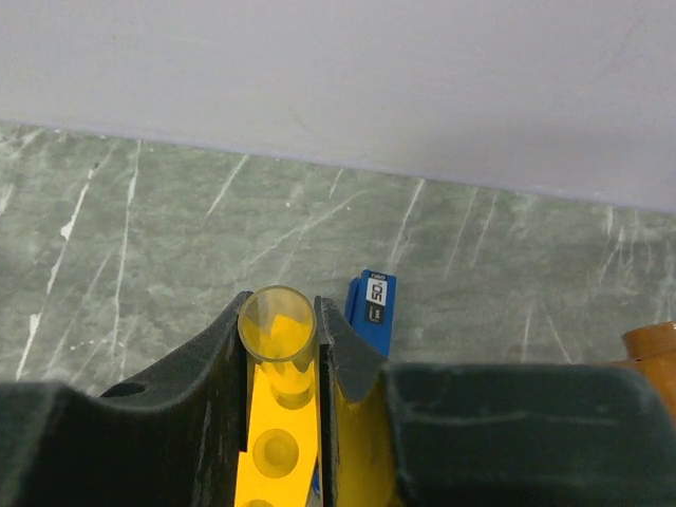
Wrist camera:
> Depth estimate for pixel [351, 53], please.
285 millimetres.
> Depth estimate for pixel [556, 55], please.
276 millimetres.
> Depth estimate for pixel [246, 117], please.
349 millimetres.
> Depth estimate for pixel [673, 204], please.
406 millimetres.
